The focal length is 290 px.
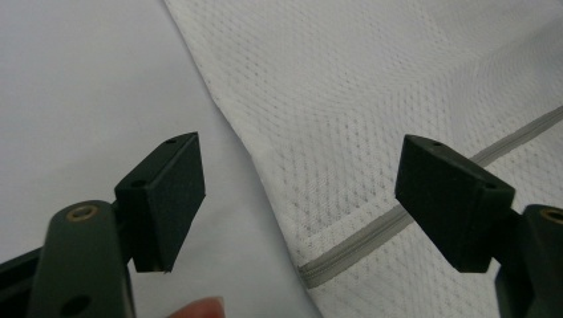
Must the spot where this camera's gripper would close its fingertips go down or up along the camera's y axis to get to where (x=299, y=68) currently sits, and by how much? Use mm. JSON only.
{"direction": "up", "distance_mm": 59}

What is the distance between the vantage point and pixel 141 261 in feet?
0.254

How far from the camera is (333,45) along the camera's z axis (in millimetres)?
215

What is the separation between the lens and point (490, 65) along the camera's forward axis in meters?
0.244

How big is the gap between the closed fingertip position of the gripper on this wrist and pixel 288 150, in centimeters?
6.6

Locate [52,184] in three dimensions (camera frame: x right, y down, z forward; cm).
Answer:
(-11.3, 1.3, 14.0)

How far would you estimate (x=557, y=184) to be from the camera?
0.209m

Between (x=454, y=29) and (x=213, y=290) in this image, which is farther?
(x=454, y=29)

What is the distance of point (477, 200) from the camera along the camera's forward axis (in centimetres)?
7.4

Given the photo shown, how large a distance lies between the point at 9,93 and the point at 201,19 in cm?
11.7

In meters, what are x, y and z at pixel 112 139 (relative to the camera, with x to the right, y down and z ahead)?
(-0.092, -0.011, 0.155)

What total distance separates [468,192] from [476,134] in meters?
0.167

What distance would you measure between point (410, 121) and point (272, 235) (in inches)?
5.01

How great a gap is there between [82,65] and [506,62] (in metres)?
0.326

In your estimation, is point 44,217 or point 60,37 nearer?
point 44,217

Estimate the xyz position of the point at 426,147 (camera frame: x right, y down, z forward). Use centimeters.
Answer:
(4.7, -0.4, 9.3)

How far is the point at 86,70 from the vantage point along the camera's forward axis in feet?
0.545

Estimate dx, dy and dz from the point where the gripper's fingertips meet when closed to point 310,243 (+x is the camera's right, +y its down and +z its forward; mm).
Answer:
(11, 50, 48)

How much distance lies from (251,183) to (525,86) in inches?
9.87

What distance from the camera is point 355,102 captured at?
0.199 meters

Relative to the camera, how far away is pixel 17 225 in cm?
13.1

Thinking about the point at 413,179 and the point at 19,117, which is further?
the point at 19,117

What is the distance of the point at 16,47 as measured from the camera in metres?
0.162

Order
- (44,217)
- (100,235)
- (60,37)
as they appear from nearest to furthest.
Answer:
(100,235) < (44,217) < (60,37)

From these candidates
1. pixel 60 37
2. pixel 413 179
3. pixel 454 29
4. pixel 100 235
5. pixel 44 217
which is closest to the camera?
pixel 100 235

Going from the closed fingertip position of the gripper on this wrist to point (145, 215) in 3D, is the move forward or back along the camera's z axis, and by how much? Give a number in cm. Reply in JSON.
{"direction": "back", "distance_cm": 3.4}

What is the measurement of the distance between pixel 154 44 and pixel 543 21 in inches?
14.39
